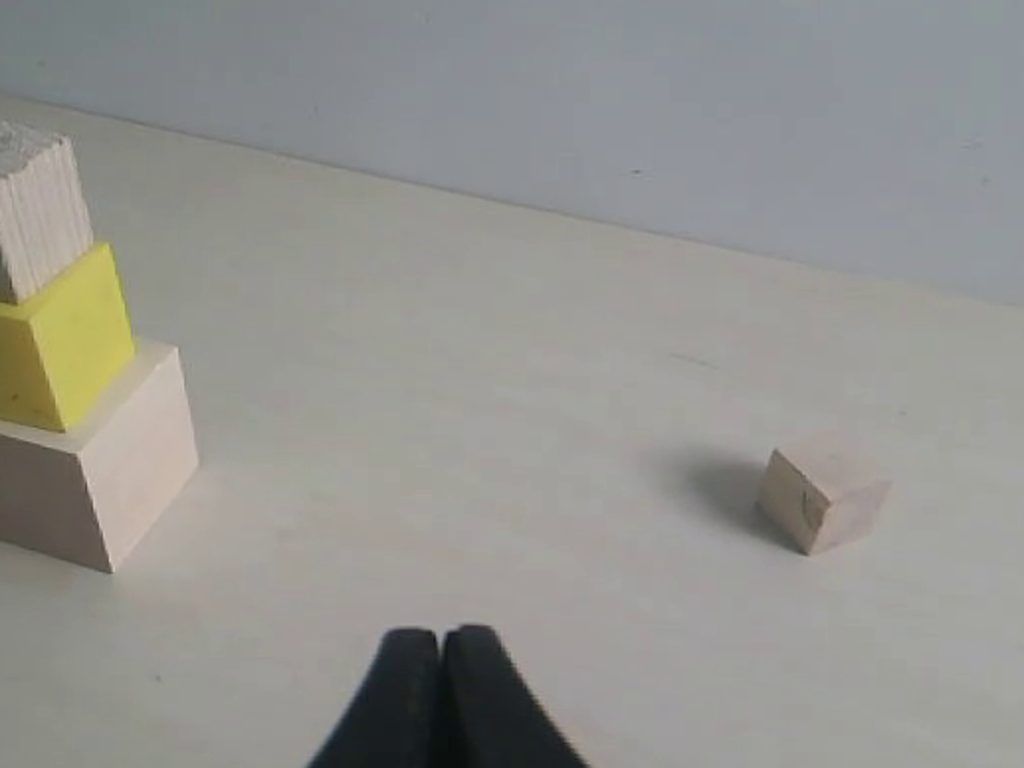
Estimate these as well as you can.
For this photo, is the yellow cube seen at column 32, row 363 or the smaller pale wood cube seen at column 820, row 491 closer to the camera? The yellow cube.
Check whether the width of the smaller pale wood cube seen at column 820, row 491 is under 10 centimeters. Yes.
